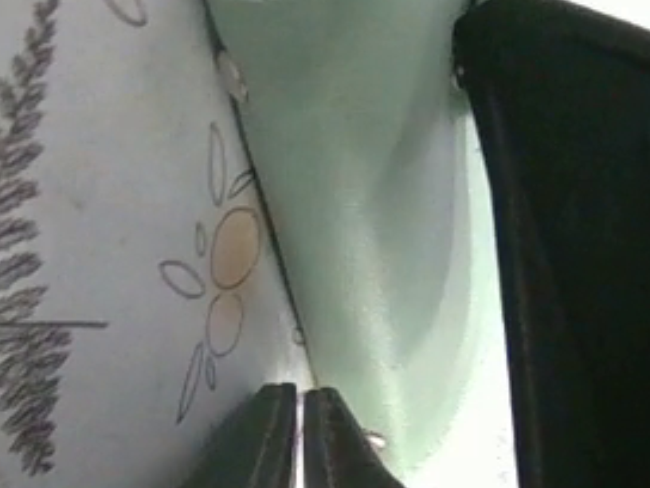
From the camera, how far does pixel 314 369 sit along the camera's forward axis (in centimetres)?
15.9

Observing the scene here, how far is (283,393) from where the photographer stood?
0.456 ft

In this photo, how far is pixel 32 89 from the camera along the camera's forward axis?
92mm

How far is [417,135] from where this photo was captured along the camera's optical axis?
0.142 metres

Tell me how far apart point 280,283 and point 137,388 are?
0.117 ft

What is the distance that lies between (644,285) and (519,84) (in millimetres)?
33

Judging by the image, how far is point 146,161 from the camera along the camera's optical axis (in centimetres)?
11.1

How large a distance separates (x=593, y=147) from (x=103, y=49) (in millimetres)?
63

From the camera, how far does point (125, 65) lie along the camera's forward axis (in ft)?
0.344

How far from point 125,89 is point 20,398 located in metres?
0.033

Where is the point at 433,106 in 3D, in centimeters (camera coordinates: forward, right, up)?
(14.5, 1.5, 1.9)

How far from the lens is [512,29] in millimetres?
140

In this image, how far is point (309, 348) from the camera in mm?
156

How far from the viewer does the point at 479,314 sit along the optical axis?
0.175 m

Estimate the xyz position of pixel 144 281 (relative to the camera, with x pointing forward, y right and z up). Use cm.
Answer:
(11.5, -2.0, -0.4)

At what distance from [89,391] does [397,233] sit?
54mm

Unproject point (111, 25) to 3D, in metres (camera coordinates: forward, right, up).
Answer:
(0.102, -0.021, 0.021)

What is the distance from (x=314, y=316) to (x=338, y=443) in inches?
1.39
